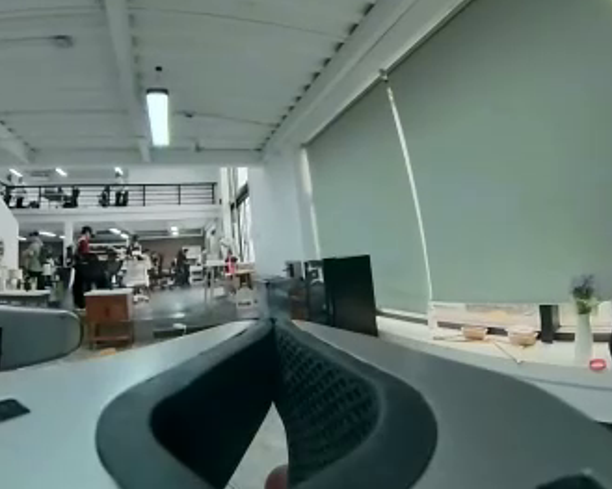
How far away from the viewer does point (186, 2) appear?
1337 mm

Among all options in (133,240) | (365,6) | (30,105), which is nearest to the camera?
(365,6)

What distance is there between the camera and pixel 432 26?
152.2 cm

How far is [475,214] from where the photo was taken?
66.24 inches

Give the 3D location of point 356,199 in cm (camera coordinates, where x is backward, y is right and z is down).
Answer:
(-281.2, 51.3, -44.3)

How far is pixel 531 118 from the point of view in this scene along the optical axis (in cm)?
122.9

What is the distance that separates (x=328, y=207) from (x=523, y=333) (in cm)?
231.5

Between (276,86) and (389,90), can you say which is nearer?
(389,90)

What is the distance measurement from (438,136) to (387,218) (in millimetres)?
845

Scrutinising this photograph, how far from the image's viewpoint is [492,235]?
1603 millimetres

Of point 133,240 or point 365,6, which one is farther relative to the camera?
point 133,240

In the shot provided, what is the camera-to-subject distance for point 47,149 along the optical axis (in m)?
2.910

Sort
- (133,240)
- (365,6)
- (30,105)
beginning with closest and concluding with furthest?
(365,6) < (30,105) < (133,240)

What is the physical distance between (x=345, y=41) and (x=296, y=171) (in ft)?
5.965

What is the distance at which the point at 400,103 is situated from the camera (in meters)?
2.041

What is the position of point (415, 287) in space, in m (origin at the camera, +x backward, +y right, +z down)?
(-2.249, 0.880, 0.360)

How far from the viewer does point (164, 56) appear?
1.822 metres

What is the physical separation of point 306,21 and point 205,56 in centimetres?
92.0

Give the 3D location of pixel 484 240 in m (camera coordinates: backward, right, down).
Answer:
(-1.654, 1.124, 0.013)

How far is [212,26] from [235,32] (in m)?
0.188

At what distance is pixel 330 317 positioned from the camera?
2000mm

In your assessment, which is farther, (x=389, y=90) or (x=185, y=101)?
(x=185, y=101)

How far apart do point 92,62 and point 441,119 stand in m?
2.857
